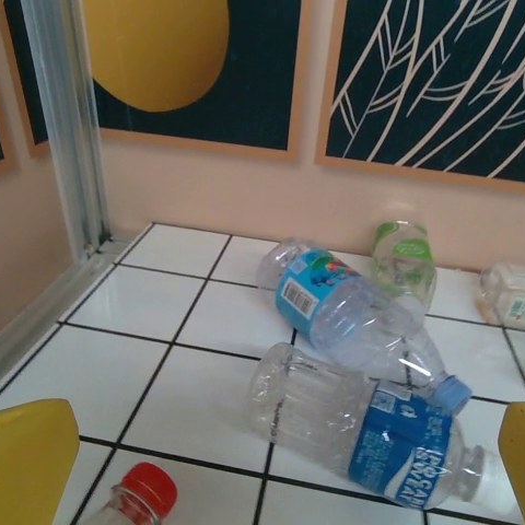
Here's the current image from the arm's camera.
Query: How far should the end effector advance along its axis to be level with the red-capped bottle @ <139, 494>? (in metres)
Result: 0.072 m
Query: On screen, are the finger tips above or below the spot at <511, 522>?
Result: above
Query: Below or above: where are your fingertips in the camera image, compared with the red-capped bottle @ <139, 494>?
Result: above
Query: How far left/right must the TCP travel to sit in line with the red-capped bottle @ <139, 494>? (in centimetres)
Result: left by 7.3 cm
